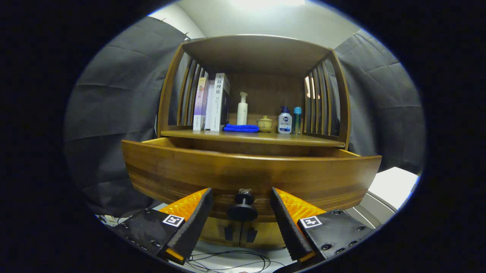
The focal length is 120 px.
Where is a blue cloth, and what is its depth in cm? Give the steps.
Pixel: (230, 128)
Edges: (224, 127), (259, 128)
Apparent span = sqrt((259 - 224)^2 + (128 - 127)^2) = 35 px
True span: about 13.3 cm
Distance = focal length * true span / apparent span = 120 * 13.3 / 35 = 45.6 cm
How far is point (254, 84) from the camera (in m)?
0.603
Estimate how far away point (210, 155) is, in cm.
14.9
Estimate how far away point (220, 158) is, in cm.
14.9
